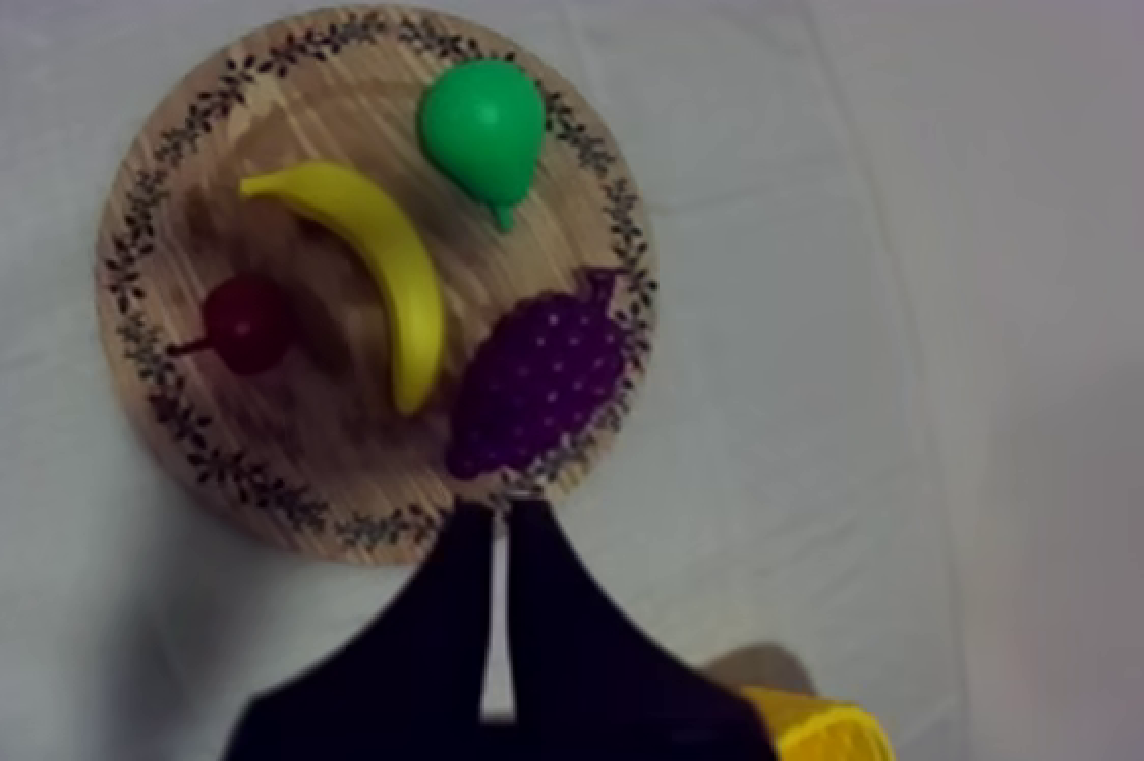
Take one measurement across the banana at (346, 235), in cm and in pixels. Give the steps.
Real size ≈ 12.5 cm
Edges: (295, 164), (439, 364)
Size in the image = sqrt((439 - 295)^2 + (364 - 164)^2) = 246 px
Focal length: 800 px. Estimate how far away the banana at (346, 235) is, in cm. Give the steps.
Depth = focal length * real size / size in the image = 800 * 12.5 / 246 = 40.7 cm
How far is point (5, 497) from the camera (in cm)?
33.7
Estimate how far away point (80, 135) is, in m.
0.354
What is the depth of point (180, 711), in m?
0.364
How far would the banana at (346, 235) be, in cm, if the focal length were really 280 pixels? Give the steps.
Depth = focal length * real size / size in the image = 280 * 12.5 / 246 = 14.2 cm
